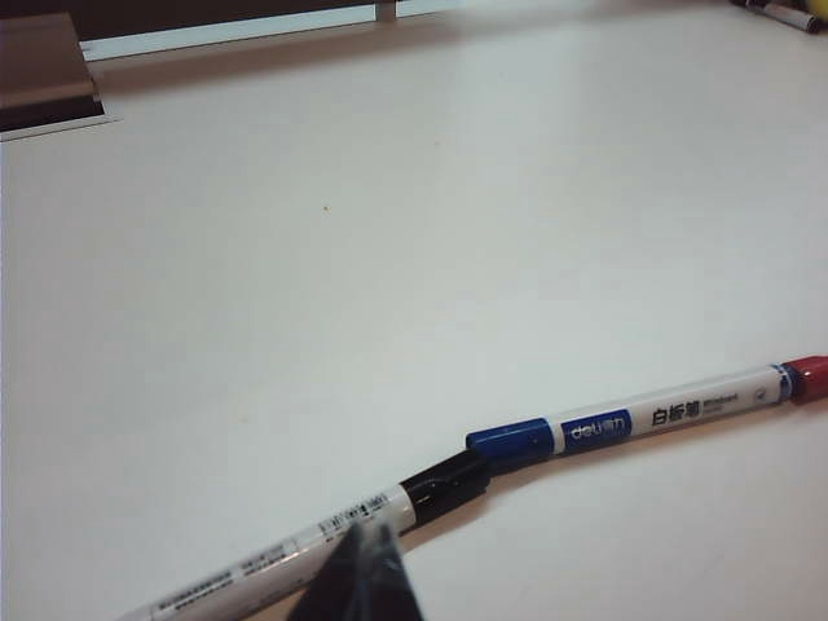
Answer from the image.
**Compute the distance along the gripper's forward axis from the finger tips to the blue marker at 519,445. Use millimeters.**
101 mm.

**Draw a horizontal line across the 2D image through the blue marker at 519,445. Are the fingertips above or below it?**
Below.

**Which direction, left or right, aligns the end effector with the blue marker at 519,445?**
Right.

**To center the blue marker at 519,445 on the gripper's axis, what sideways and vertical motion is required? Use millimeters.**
43 mm to the right and 69 mm down.

